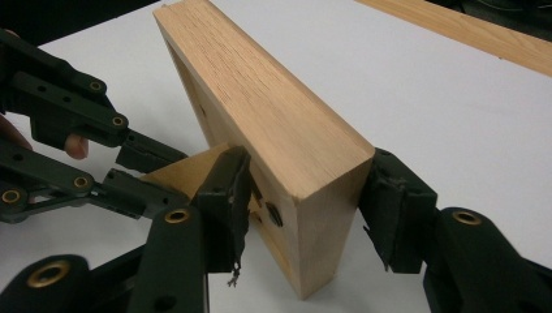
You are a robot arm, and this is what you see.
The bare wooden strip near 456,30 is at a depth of 0.34 meters.
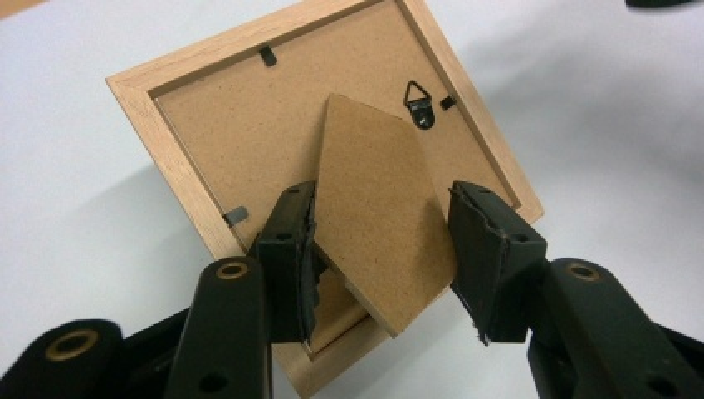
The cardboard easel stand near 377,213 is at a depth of 0.09 meters.
